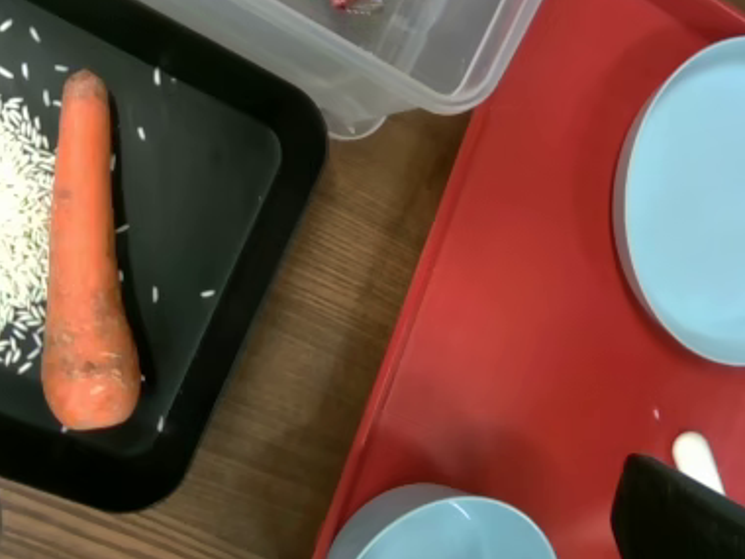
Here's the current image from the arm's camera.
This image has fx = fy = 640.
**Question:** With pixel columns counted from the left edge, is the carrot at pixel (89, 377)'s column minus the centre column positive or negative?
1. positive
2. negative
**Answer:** 2

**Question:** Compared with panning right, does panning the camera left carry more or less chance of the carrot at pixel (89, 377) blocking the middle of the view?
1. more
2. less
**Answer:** 1

